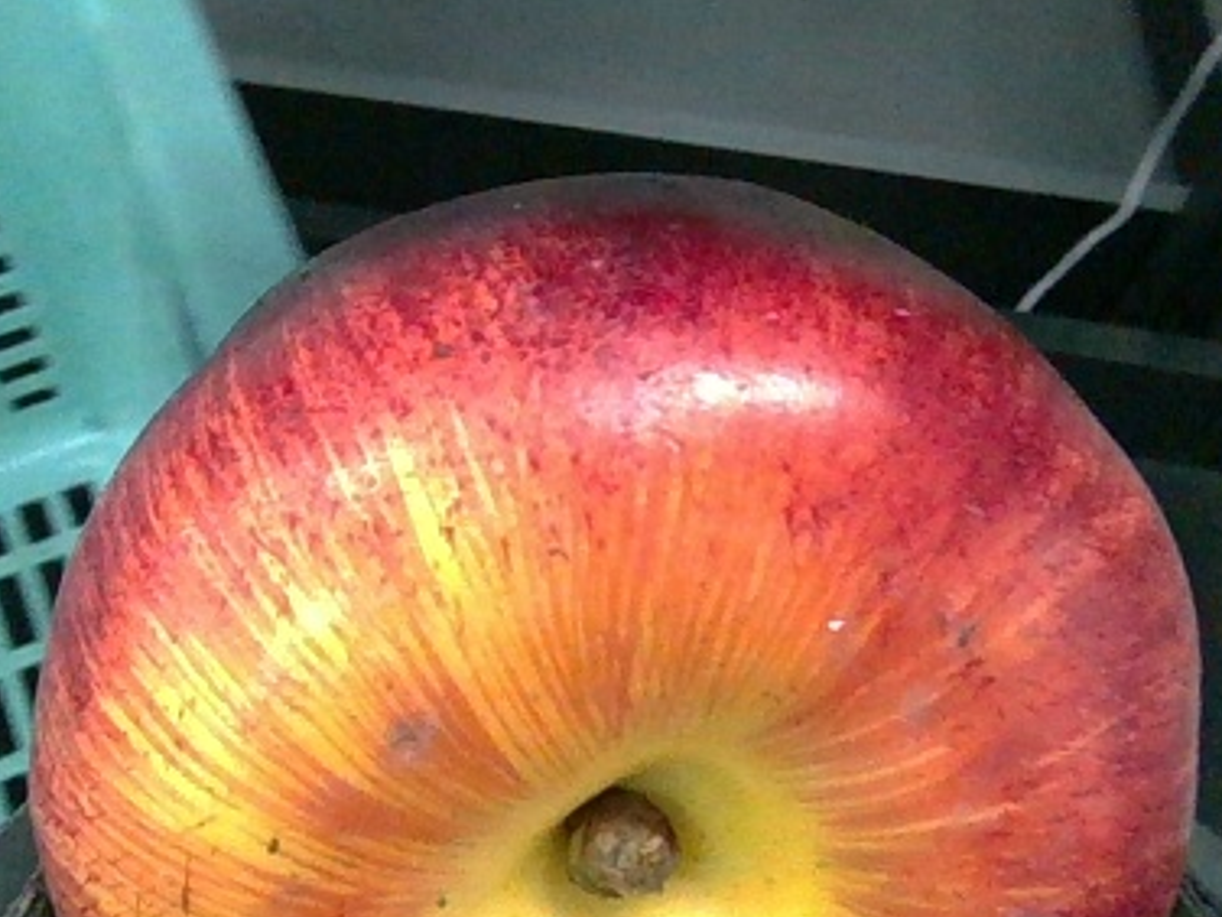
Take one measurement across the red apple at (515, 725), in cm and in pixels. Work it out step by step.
True size ~ 6.5 cm
Opposite edges: (37, 725), (1194, 725)
Size in pixels = 1194 - 37 = 1157 px
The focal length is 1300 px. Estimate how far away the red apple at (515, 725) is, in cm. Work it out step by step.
Depth = focal length * true size / size in pixels = 1300 * 6.5 / 1157 = 7.3 cm
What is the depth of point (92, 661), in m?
0.07
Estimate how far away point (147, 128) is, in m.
0.23
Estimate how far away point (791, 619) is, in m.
0.07
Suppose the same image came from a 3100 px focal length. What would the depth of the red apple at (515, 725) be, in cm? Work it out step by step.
Depth = focal length * true size / size in pixels = 3100 * 6.5 / 1157 = 17.4 cm
